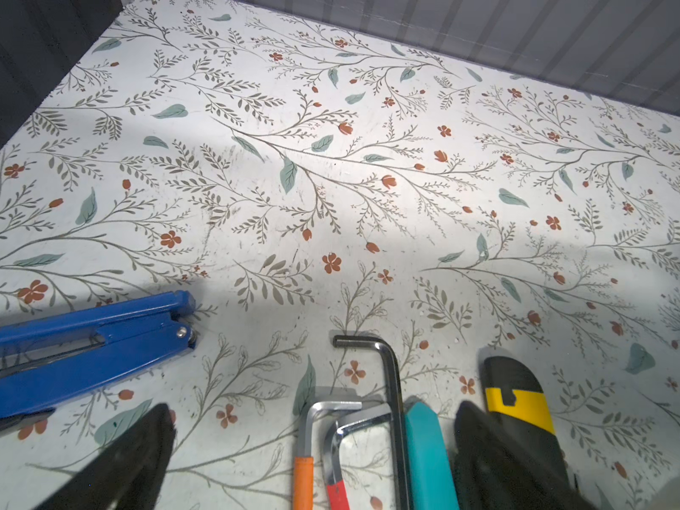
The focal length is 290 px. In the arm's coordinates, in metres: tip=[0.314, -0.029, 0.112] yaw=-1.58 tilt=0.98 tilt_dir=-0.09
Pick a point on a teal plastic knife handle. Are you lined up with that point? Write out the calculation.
Teal plastic knife handle: at (432, 480)
Where the gripper would land if it went straight down: (291, 424)
Gap right in the picture ≈ 0.084 m
Gap up in the picture ≈ -0.028 m
Picture right, in the arm's axes = (cos(yaw), sin(yaw)) = (cos(-1.58), sin(-1.58)) = (-0.009, -1.000)
Picture up, in the arm's axes = (-sin(yaw), cos(yaw)) = (1.000, -0.009)
Move = gap right × picture right + gap up × picture up = 0.084 × (-0.009, -1.000) + (-0.028) × (1.000, -0.009) = (-0.029, -0.084) m
Target = tip + move = (0.314, -0.029) + (-0.029, -0.084) = (0.285, -0.113) m
Length of the move = √((-0.029)² + (-0.084)²) = 0.089 m
Lined up (within 0.02 m)? 0.089 ≥ 0.02, so no
